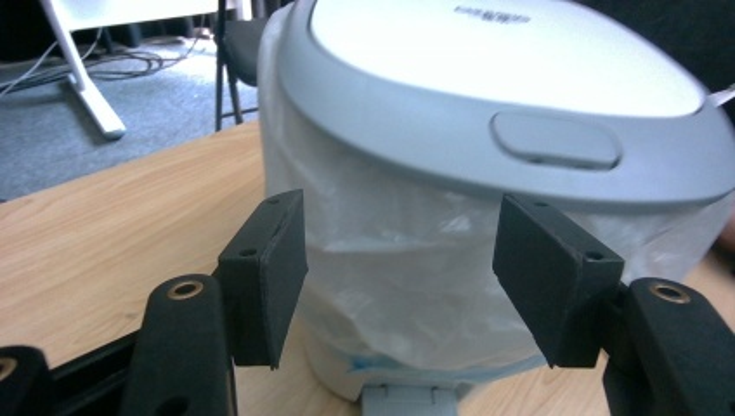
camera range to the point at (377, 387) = 10.7 inches.
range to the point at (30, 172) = 48.3 inches.
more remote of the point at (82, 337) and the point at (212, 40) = The point at (212, 40).
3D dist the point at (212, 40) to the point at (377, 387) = 88.3 inches.
